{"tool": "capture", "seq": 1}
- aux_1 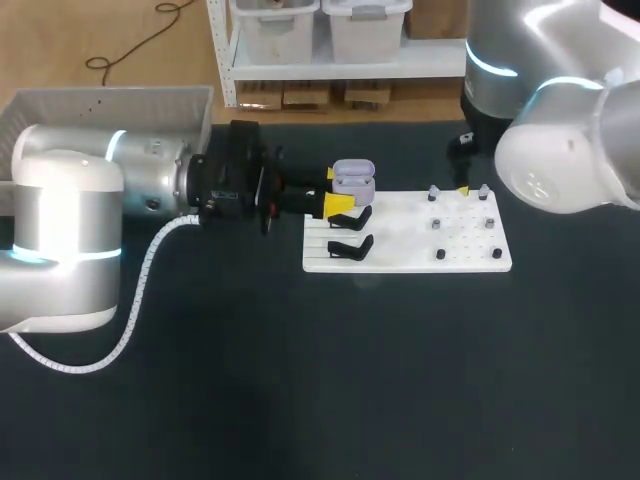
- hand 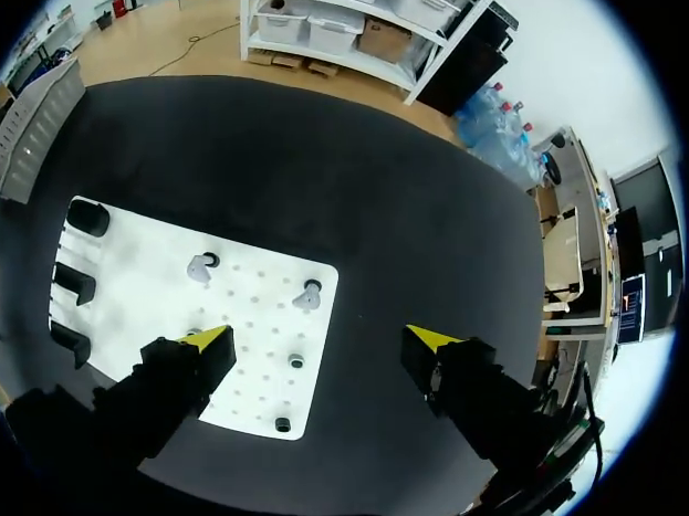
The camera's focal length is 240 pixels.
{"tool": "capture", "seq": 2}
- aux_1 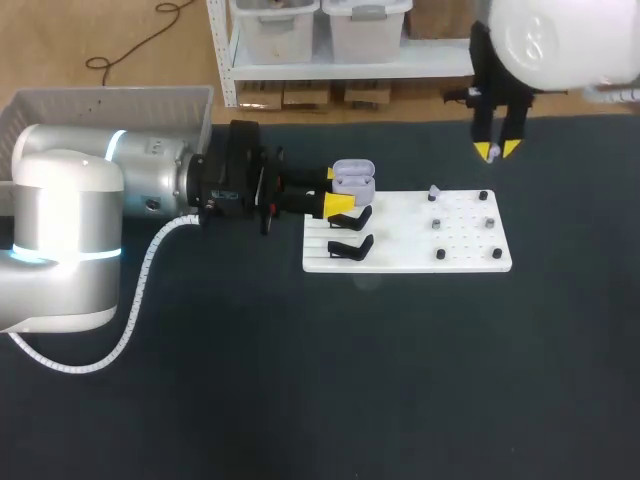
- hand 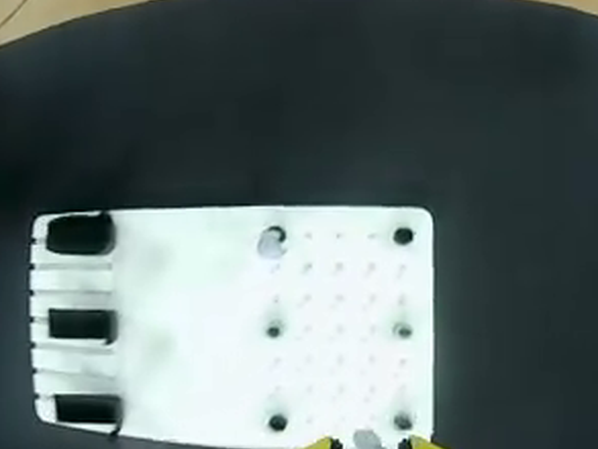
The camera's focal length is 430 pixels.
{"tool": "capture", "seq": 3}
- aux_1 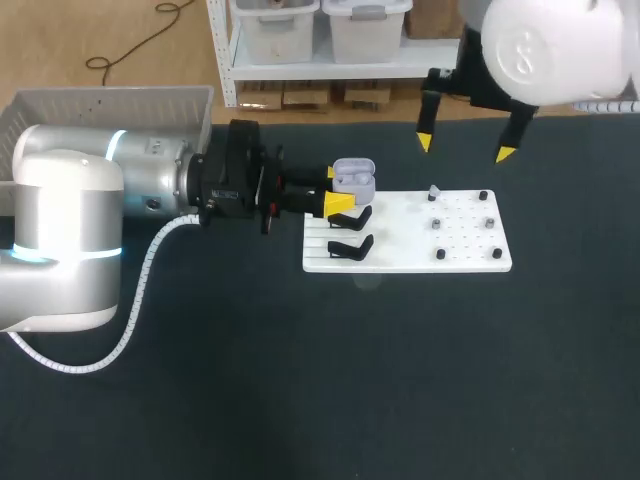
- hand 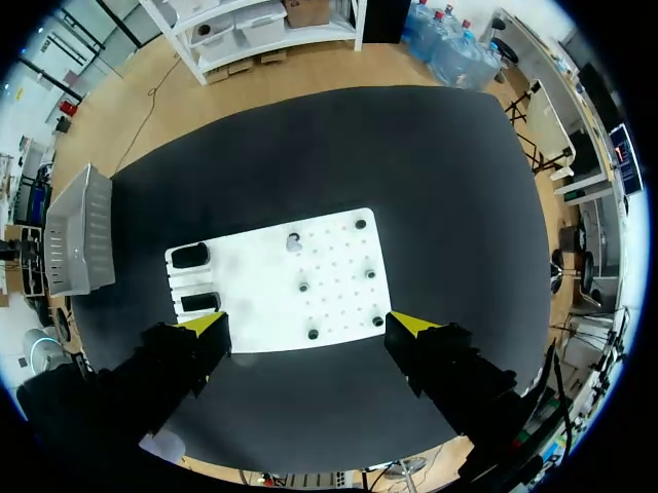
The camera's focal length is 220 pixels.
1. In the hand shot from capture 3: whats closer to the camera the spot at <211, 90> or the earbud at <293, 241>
the earbud at <293, 241>
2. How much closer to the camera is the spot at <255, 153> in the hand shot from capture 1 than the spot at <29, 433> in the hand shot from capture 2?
95 millimeters
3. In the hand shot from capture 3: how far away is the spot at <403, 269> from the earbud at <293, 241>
140 millimeters
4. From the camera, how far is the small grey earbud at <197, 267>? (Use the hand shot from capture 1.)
126 millimeters
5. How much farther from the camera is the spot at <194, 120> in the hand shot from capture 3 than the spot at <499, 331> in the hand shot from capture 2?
860 millimeters
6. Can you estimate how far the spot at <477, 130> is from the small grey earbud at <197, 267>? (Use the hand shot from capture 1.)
1654 millimeters
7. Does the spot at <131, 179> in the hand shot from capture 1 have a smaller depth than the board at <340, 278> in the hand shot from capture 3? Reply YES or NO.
YES
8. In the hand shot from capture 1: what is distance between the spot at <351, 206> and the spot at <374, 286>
72 millimeters
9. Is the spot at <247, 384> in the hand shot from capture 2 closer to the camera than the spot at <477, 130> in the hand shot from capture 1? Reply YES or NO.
YES
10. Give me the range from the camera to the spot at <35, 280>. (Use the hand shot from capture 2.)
290 millimeters
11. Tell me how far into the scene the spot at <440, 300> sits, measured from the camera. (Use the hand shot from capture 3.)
250 millimeters
